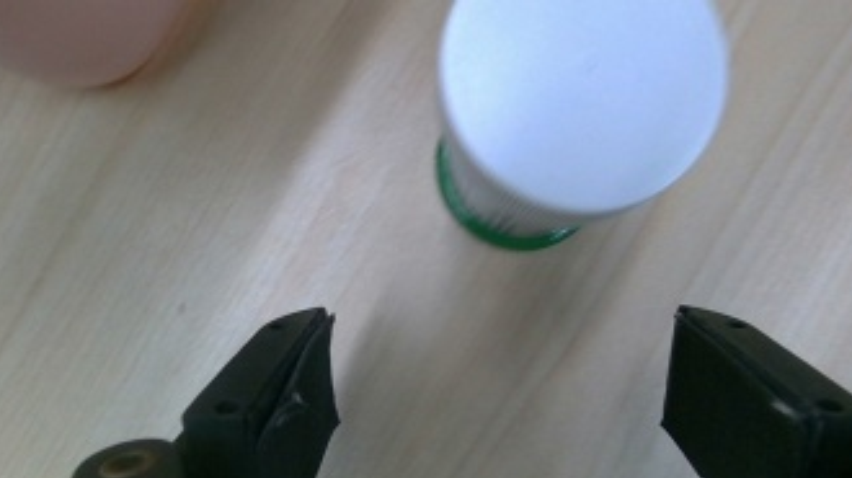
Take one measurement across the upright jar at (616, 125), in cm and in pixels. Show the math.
Real size ~ 3.8 cm
Edges: (442, 125), (716, 125)
Size in the image = 716 - 442 = 274 px
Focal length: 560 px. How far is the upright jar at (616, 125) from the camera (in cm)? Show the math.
Depth = focal length * real size / size in the image = 560 * 3.8 / 274 = 7.8 cm
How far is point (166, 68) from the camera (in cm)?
12.7
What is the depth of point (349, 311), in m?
0.131
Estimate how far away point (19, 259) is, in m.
0.126
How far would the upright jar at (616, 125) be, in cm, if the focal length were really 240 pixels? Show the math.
Depth = focal length * real size / size in the image = 240 * 3.8 / 274 = 3.3 cm
